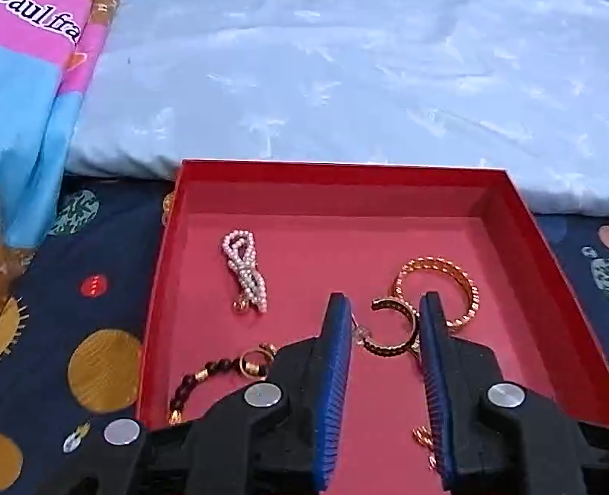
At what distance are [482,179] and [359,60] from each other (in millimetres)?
207

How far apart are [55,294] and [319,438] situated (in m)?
0.272

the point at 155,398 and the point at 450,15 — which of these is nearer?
the point at 155,398

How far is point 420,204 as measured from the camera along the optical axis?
34.4cm

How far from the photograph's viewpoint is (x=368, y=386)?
26.1 centimetres

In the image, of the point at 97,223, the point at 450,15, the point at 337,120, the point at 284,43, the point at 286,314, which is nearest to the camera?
the point at 286,314

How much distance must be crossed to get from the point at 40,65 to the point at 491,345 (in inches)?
16.34

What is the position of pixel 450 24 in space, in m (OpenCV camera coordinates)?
(0.195, -0.303, 0.565)

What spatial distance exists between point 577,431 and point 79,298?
294 millimetres

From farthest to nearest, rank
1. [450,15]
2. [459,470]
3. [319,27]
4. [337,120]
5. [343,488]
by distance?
[450,15]
[319,27]
[337,120]
[343,488]
[459,470]

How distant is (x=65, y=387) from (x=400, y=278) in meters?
0.224

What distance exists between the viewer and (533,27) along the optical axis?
0.626 meters

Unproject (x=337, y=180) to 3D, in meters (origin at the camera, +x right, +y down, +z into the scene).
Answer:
(0.023, -0.047, 0.325)

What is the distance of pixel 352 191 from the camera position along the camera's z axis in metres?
0.331

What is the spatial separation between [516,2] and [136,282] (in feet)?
2.545

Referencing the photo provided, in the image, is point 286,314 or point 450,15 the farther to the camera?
point 450,15

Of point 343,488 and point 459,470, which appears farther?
point 343,488

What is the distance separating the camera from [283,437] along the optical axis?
0.077 m

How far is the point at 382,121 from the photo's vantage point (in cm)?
38.8

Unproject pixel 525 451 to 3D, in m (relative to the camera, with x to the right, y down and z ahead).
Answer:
(0.032, 0.033, 0.062)

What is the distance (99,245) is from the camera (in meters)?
0.318

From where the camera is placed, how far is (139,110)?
14.24 inches

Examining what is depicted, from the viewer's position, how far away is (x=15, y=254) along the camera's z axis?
29.9 centimetres
